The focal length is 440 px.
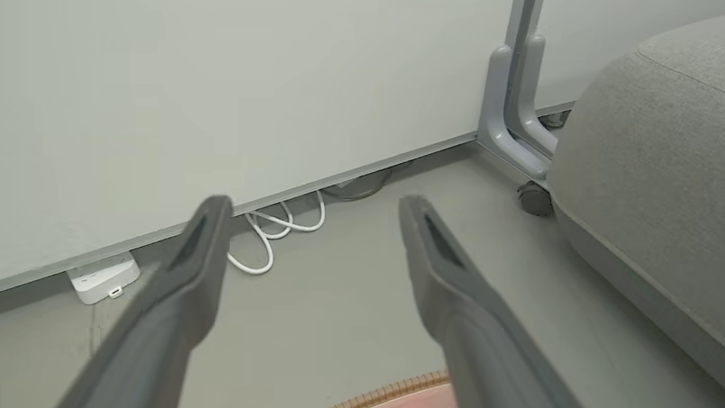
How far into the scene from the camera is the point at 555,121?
3.121 feet

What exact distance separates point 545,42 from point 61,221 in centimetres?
82.4

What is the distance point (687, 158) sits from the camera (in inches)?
17.76

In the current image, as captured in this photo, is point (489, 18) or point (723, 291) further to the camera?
point (489, 18)

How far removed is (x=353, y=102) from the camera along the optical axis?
26.52 inches

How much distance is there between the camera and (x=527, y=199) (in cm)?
79.2

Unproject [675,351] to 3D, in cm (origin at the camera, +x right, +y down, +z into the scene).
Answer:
(40.1, 19.0, 59.8)

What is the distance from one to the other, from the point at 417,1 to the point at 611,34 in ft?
1.548

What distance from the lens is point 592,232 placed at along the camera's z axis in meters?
0.591

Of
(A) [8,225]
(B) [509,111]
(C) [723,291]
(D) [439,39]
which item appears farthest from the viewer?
(B) [509,111]

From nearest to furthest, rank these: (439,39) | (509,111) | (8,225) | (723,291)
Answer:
(723,291), (8,225), (439,39), (509,111)

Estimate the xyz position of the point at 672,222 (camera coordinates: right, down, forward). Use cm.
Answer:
(32.3, 1.8, 48.2)

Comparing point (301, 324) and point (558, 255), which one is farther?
point (558, 255)

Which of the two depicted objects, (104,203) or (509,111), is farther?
(509,111)

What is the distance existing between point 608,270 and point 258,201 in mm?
507

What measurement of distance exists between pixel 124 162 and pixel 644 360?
0.718 metres

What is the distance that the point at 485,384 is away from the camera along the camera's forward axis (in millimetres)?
64

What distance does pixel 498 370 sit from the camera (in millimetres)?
64

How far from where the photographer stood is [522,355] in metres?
0.065

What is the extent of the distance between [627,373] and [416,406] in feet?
1.065

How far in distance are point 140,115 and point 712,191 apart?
628 millimetres

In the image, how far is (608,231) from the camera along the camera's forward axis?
56.4 cm

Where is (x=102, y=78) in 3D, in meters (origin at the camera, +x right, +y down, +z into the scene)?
(-0.305, -0.147, 0.487)
